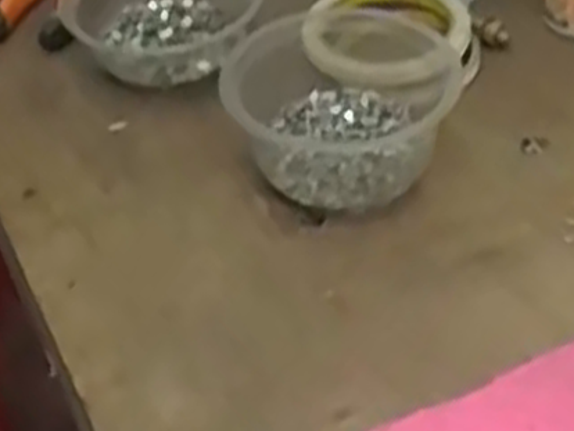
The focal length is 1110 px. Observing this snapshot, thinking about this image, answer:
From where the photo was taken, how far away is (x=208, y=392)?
0.475m

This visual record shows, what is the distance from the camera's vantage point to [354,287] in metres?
0.519

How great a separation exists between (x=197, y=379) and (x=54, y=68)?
259 millimetres

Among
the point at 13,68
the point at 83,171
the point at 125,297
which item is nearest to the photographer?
the point at 125,297

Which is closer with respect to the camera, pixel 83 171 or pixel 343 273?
pixel 343 273

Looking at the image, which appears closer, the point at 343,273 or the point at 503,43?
the point at 343,273

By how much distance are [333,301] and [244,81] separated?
0.124m

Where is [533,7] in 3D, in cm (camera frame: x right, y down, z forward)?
(14.8, -12.5, 66.0)

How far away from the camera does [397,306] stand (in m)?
0.511

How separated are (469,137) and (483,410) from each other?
0.591ft

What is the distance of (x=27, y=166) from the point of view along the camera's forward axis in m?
0.594

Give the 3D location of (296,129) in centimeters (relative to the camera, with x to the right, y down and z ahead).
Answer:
(0.5, -4.4, 56.9)

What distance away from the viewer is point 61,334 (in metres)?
0.501

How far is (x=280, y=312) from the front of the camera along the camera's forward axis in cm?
50.5

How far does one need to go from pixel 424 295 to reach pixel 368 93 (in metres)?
0.130

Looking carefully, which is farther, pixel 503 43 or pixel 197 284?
pixel 503 43

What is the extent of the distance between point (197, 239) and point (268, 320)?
0.063 metres

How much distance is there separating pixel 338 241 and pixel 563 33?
214 millimetres

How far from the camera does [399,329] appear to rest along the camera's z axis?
1.647ft

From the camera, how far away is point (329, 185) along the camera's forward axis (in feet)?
1.793

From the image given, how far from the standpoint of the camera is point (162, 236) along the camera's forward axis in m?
0.542

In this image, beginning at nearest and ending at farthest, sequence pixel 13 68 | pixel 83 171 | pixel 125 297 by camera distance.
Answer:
1. pixel 125 297
2. pixel 83 171
3. pixel 13 68

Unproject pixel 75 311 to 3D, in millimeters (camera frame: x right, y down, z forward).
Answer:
(-97, 44, 514)
